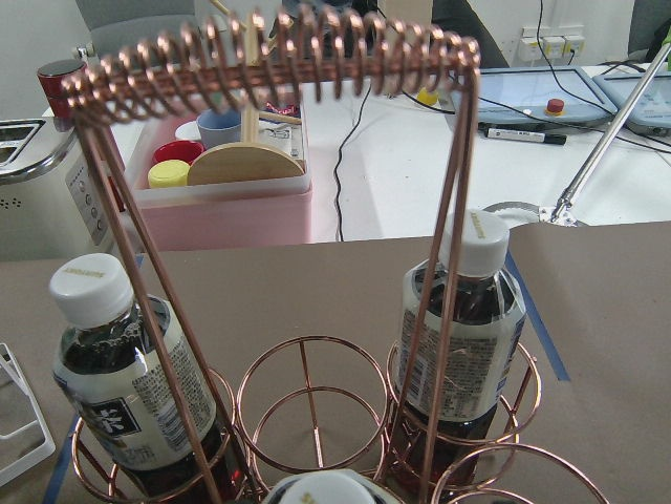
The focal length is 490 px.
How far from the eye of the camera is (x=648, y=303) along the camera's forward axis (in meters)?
0.465

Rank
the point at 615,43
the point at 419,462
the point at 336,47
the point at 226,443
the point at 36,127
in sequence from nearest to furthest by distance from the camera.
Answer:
the point at 336,47 → the point at 226,443 → the point at 419,462 → the point at 36,127 → the point at 615,43

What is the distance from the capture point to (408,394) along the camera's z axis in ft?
0.889

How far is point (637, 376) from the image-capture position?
406mm

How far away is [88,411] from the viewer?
8.81 inches

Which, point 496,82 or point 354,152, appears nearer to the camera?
point 354,152

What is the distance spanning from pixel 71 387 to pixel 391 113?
88.5cm

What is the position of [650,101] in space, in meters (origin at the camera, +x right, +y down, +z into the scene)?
(0.608, -0.297, 0.939)

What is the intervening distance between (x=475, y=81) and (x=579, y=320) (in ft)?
1.333

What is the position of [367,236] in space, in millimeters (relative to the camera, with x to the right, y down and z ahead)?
(46, -26, 713)

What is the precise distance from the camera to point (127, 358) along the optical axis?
0.219 metres

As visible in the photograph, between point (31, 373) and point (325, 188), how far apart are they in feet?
1.645

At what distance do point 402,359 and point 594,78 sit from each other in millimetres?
1008

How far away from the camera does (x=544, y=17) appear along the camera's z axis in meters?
2.265

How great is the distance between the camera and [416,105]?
1.018 meters

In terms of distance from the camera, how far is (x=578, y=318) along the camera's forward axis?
45.4 cm

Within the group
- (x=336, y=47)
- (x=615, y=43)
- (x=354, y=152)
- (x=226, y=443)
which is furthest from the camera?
(x=615, y=43)

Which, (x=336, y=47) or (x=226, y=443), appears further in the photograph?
(x=226, y=443)

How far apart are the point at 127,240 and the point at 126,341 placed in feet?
0.359

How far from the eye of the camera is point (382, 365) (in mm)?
426

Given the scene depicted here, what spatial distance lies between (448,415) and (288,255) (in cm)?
30.6

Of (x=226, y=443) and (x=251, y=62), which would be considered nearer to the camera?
(x=251, y=62)

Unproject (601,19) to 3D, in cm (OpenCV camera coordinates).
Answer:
(124.2, -110.2, 227.2)
